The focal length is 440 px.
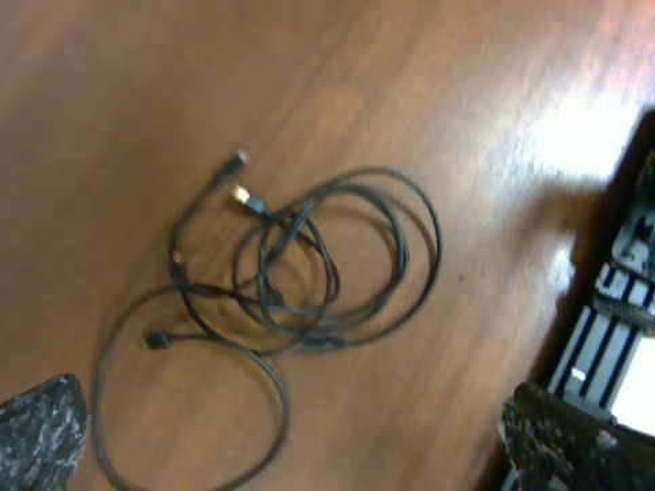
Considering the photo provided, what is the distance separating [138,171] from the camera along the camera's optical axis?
0.438 meters

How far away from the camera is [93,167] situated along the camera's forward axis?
0.435 metres

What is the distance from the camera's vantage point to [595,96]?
487 millimetres

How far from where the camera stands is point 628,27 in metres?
0.503

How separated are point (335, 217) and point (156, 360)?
8.67 inches

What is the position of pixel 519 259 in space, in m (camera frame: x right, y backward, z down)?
(0.191, -0.451, 0.014)

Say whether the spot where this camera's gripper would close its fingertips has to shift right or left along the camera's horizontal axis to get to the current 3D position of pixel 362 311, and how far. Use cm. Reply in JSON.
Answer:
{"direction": "right", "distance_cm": 3.9}

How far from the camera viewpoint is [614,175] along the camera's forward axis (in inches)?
18.64

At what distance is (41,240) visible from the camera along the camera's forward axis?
1.378 ft

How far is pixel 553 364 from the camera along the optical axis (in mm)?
436

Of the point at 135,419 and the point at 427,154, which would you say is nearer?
the point at 135,419

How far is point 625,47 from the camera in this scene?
499 millimetres

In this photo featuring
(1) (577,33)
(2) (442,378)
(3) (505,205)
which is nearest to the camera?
(2) (442,378)

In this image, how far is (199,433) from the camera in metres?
0.403

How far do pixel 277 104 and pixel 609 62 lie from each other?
1.194 feet

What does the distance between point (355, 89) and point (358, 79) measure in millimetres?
11

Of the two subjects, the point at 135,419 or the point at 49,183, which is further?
the point at 49,183

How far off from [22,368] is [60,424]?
0.405 metres

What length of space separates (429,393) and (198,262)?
254 mm

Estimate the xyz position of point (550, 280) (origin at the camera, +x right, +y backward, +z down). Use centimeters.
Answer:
(22.1, -45.0, 3.5)

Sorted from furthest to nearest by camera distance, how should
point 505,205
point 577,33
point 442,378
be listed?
1. point 577,33
2. point 505,205
3. point 442,378

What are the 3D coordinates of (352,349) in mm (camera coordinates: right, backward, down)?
(24, -425, 100)

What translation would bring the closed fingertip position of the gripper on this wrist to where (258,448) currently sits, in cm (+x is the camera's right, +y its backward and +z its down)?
(-5.8, -31.0, 15.3)

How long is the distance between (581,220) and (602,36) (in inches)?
8.35

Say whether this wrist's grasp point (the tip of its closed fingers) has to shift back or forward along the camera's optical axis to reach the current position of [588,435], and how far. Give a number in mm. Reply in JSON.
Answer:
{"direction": "back", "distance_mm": 21}

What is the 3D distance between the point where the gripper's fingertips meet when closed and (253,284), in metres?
0.339
